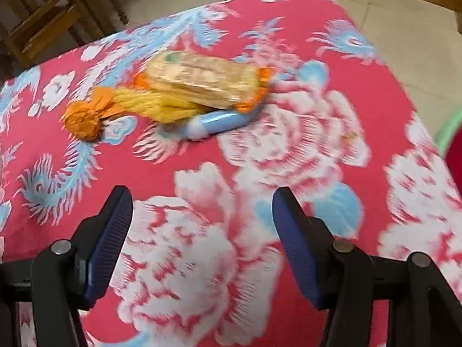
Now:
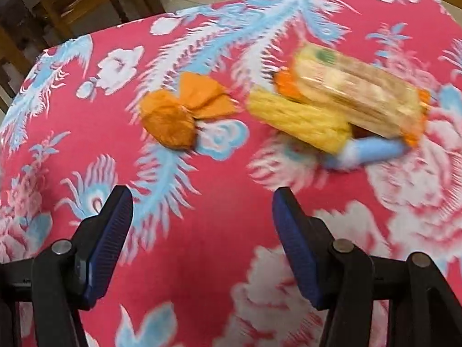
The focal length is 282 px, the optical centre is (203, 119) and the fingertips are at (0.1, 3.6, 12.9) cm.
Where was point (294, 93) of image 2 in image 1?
[148, 87]
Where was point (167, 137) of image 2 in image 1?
[78, 132]
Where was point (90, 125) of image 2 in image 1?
[36, 135]
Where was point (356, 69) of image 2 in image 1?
[194, 62]
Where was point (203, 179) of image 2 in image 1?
[105, 159]
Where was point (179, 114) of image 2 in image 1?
[88, 116]
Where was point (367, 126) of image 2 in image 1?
[206, 103]
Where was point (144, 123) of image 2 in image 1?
[66, 126]
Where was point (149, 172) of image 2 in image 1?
[72, 160]
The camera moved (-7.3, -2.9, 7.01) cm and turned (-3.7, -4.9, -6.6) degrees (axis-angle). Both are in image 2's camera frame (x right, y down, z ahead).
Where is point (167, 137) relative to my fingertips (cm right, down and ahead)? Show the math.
In image 1: (78, 132)
Lens distortion: too large to triangulate
Depth ≈ 19.3 cm
Right of the camera = (x − centre x) × depth ÷ focal length = (167 − 203) × 19.3 ÷ 282 = -2.5 cm
Down from the camera = (y − centre y) × depth ÷ focal length = (137 − 119) × 19.3 ÷ 282 = 1.2 cm
Offset = (right, down, depth) − fingertips = (-2.5, 1.2, 19.3) − (0.1, 3.6, 12.9) = (-2.6, -2.4, 6.4) cm
Would the fingertips close on that exact spot? no
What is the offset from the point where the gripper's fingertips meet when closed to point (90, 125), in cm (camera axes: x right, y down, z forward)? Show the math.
In image 1: (36, 135)
Lens distortion: significant, but it mostly cancels in the depth
Without the rotation = (36, 135) rotated by (3.7, 4.9, 6.6) degrees = (67, 99)
Parallax in y = 99 − 125 = -26 px
Pixels from centre = 99 − 119 = -20 px
Depth = (focal length × move down − pixels from centre × move ahead) ÷ parallax = (282 × (-2.9) − (-20) × 7.01) ÷ (-26) = (-817.8 − (-140.2)) ÷ (-26) = -677.6 ÷ (-26) = 26.1 cm
Right of the camera ≈ -11.2 cm
Down from the camera ≈ 0.6 cm
Offset = (right, down, depth) − fingertips = (-11.2, 0.6, 26.1) − (0.1, 3.6, 12.9) = (-11.3, -3.0, 13.2) cm
Would the fingertips close on that exact spot? no
